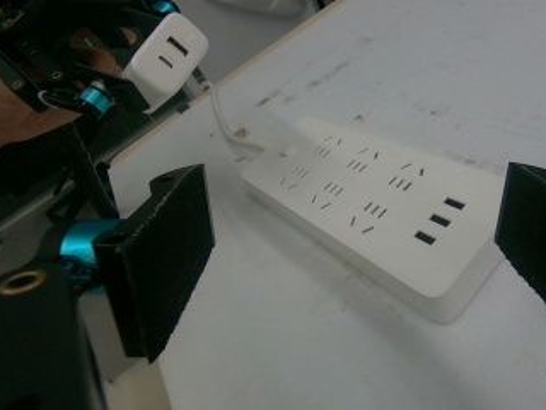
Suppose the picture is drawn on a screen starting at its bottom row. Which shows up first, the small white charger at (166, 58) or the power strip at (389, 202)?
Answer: The power strip
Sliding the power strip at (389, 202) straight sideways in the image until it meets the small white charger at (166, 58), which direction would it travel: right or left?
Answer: Left
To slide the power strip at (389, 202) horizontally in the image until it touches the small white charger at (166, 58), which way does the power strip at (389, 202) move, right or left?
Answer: Left
